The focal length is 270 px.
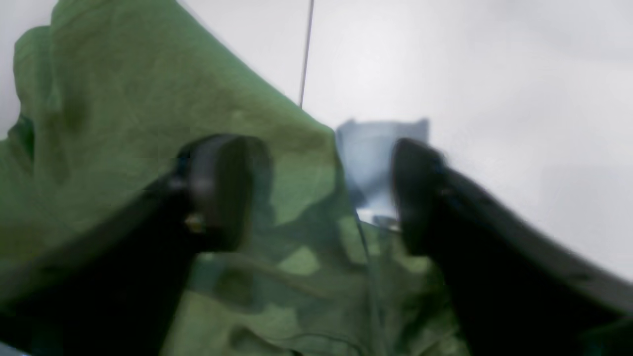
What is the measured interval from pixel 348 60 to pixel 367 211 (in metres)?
0.06

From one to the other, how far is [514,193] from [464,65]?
0.185ft

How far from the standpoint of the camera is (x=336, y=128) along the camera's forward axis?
0.12 m

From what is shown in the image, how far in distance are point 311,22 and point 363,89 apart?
0.04m

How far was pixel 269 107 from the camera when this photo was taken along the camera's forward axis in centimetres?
11.6

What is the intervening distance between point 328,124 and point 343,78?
2.0cm

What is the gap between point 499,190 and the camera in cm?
11.3

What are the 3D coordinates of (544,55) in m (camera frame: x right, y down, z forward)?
(0.083, -0.045, 0.098)

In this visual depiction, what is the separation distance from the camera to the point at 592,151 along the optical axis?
10.3 centimetres

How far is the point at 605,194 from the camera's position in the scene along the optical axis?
0.11 metres

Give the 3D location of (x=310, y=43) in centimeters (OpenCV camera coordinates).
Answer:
(-0.3, -5.6, 11.3)

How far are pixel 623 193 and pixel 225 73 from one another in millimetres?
172

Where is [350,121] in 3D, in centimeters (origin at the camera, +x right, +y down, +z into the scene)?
(1.5, -2.5, 11.7)

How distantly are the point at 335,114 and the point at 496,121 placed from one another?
0.211 ft

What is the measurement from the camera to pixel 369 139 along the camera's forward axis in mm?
118

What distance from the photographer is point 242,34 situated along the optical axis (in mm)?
121

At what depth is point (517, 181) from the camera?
11.1cm

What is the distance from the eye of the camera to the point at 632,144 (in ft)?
0.33
